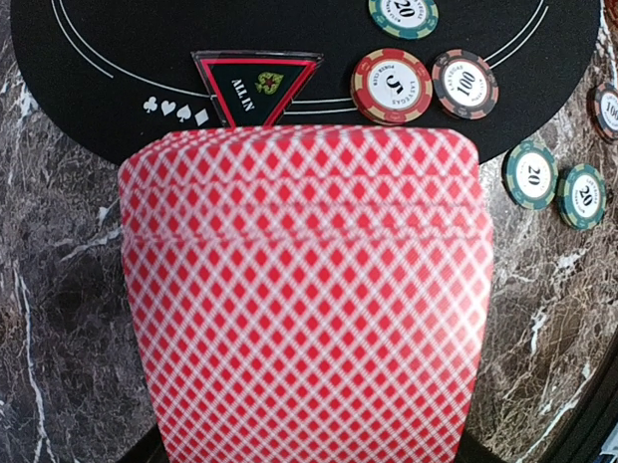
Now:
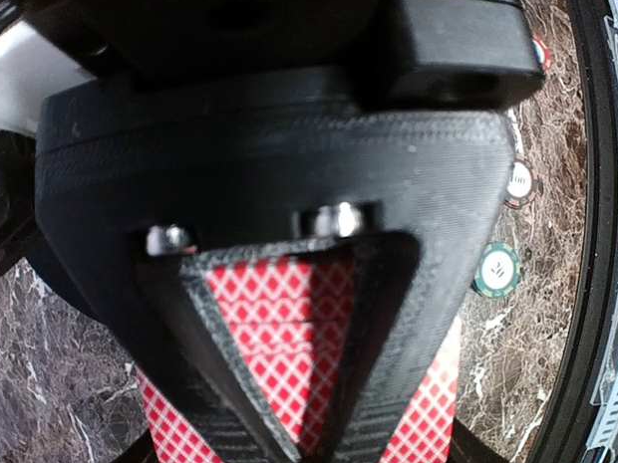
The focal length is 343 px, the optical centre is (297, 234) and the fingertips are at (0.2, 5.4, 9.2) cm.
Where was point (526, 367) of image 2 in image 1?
[583, 330]
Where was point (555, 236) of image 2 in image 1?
out of view
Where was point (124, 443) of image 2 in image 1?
[70, 322]
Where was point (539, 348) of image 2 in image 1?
[599, 312]
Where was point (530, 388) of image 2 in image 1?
[579, 358]
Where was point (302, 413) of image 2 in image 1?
out of view
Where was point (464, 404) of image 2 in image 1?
[515, 357]
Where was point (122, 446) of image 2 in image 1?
[67, 326]
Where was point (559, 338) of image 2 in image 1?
out of view
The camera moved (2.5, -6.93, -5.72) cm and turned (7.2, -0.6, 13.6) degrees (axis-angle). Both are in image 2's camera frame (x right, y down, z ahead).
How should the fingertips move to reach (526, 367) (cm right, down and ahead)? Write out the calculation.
Match in image 1: (583, 330)
Lens distortion: too large to triangulate
Depth by eye ~ 21.9 cm
Right of the camera ~ 18.6 cm
Down from the camera ~ 10.8 cm
Offset = (right, down, depth) - fingertips = (18.6, 10.8, 21.9) - (0.2, 5.4, 9.2) = (18.4, 5.4, 12.7) cm
Would the fingertips close on that exact spot? no
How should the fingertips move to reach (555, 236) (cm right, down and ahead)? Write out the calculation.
Match in image 1: out of view, so can't triangulate
Depth by eye ~ 21.9 cm
Right of the camera ~ 20.6 cm
Down from the camera ~ 0.2 cm
Offset = (right, down, depth) - fingertips = (20.6, 0.2, 21.9) - (0.2, 5.4, 9.2) = (20.4, -5.2, 12.7) cm
Would the fingertips close on that exact spot? no
